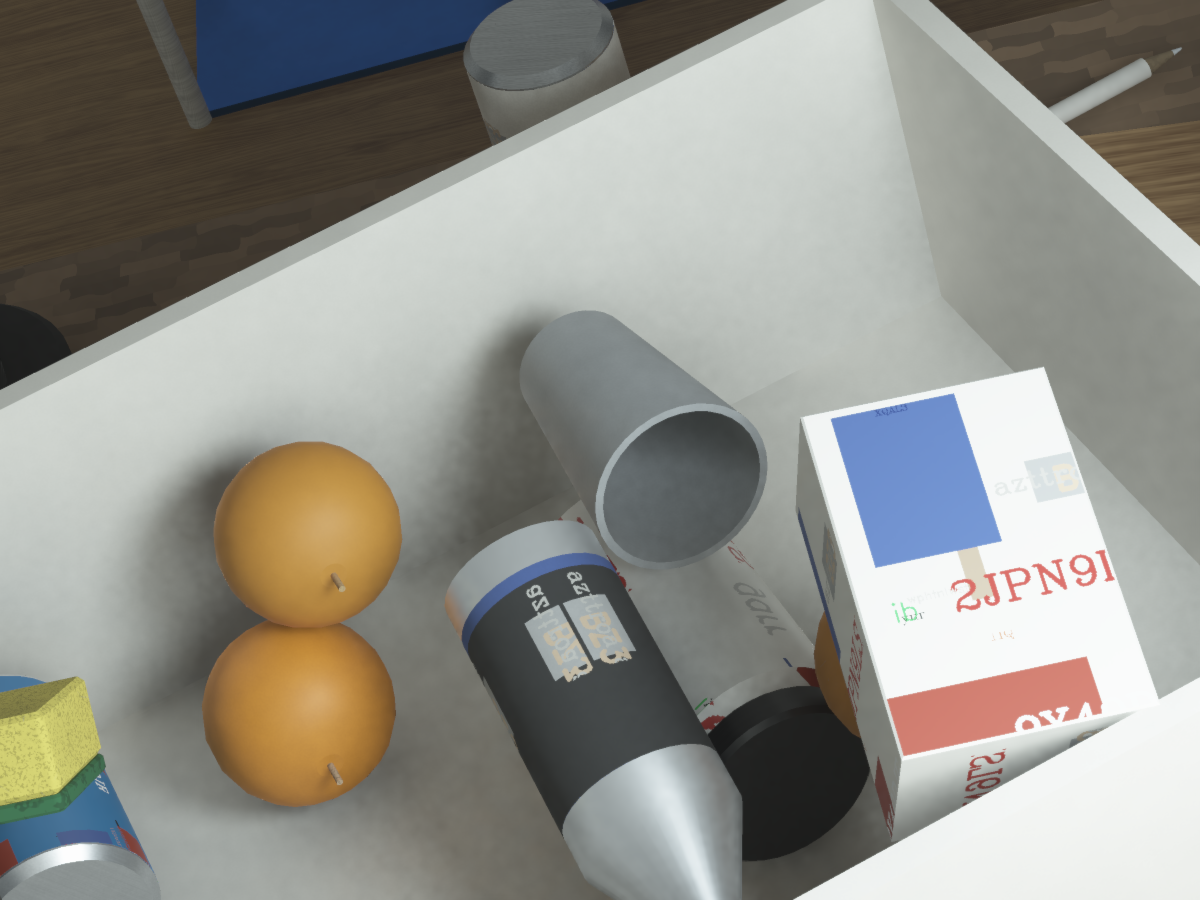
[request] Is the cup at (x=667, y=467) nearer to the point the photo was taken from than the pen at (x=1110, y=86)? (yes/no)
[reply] Yes.
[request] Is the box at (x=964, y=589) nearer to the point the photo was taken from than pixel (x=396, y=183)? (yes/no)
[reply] Yes.
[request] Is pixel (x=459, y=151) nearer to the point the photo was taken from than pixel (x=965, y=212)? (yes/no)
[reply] No.
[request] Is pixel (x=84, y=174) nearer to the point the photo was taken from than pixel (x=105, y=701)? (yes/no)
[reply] No.
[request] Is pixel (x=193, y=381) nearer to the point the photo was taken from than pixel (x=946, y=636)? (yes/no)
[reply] No.
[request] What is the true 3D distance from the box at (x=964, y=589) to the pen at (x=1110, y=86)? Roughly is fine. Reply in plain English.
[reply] I'd say 0.5 m.
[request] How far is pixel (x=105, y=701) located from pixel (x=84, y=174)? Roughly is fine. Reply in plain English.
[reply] Roughly 1.6 m.
